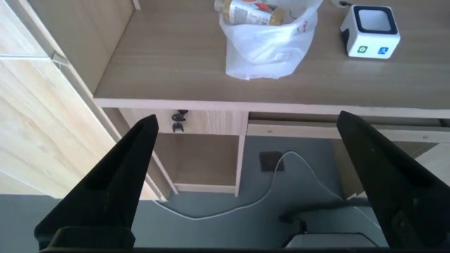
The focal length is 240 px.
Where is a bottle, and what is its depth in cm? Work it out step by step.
Location: (244, 11)
Endpoints: (222, 12), (285, 12)
Size in the image = 285 − 222 = 63 px
Real size ≈ 14.6 cm
Depth = focal length × real size / size in the image = 240 × 14.6 / 63 = 55.6 cm
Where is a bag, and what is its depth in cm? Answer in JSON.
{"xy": [268, 48], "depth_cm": 40.1}
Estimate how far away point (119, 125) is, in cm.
56.2
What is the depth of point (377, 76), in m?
0.490
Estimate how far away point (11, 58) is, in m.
0.368
